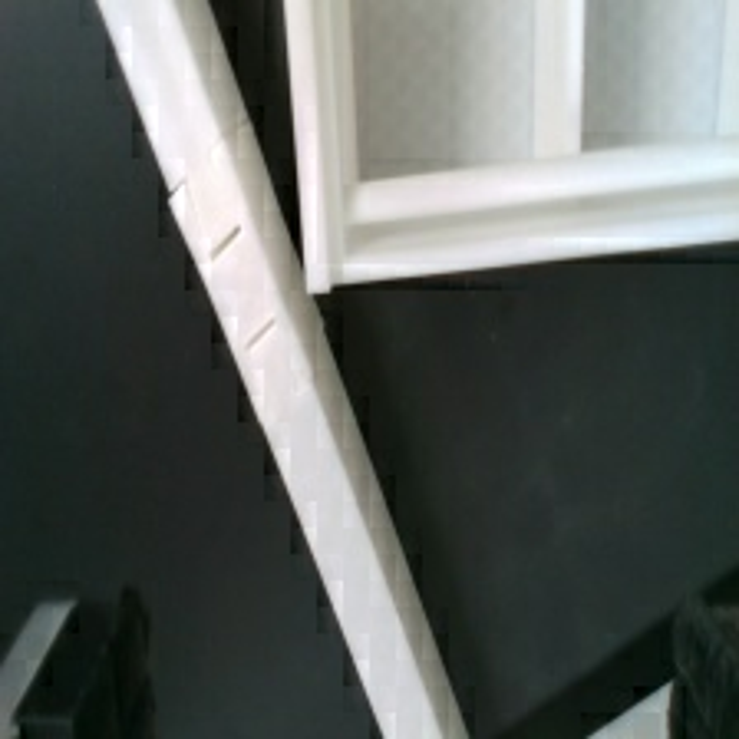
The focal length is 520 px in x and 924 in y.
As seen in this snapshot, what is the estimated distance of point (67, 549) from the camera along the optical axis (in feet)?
0.674

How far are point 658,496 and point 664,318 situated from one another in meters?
0.041

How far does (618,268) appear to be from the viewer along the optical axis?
0.184 meters

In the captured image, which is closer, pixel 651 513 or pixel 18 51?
pixel 18 51

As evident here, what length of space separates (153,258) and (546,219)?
0.420 feet

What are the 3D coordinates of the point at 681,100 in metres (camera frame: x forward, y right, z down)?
(0.175, 0.103, -0.050)

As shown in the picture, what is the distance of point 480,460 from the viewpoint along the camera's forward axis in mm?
199

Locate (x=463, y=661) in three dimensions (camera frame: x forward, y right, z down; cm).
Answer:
(21.7, 3.7, 7.0)

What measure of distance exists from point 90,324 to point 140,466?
0.034m

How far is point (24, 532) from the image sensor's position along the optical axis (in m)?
0.203

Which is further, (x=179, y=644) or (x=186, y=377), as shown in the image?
(x=179, y=644)

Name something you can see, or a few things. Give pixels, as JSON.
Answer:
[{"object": "long white bar", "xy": [282, 364]}]

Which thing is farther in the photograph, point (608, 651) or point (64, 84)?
point (608, 651)

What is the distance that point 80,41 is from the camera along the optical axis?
165mm

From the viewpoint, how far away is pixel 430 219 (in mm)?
132

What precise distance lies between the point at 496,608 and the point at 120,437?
151 mm

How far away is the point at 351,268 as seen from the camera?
134mm

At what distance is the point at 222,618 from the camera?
0.211 metres
